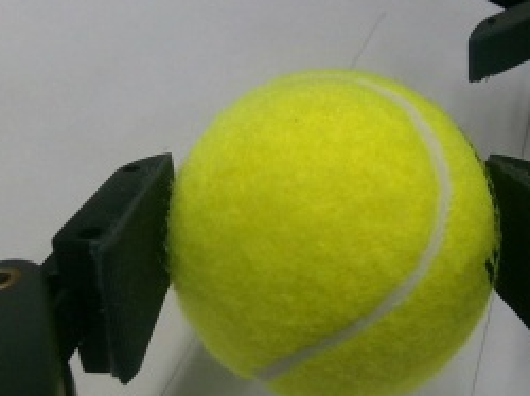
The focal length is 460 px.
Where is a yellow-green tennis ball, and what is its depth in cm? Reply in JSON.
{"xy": [331, 225], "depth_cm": 7.8}
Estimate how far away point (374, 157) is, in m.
0.081
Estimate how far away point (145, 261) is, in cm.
9.0
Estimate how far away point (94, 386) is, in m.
0.129
